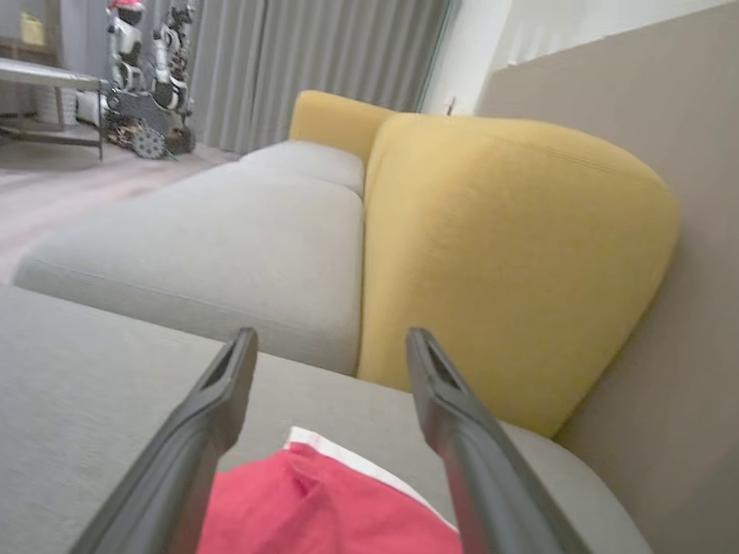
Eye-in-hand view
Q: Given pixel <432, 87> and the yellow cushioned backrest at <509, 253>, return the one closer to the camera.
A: the yellow cushioned backrest at <509, 253>
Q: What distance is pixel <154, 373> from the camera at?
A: approx. 328 mm
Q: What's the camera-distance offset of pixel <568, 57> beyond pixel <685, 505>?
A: approx. 569 mm
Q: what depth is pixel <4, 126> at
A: approx. 2063 mm
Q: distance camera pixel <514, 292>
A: approx. 473 mm
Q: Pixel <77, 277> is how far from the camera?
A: approx. 519 mm
